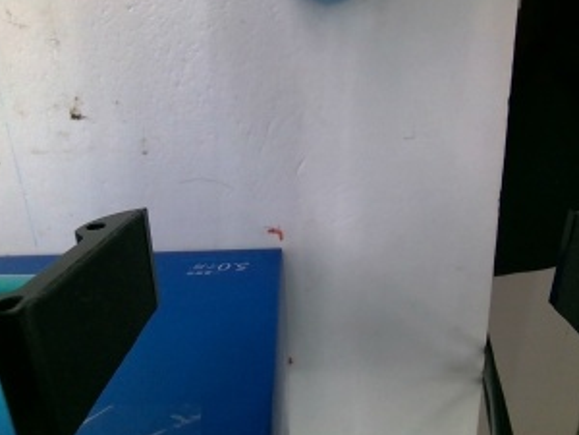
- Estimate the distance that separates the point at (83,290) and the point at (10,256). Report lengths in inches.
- 9.7in
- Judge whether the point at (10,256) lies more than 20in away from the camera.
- no
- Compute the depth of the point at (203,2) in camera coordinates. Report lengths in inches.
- 9.2in
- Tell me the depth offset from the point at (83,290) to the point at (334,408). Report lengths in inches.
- 9.3in
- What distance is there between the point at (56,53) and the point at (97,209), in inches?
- 3.6in
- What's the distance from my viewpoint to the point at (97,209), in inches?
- 10.5in
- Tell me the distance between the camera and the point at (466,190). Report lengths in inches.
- 10.3in
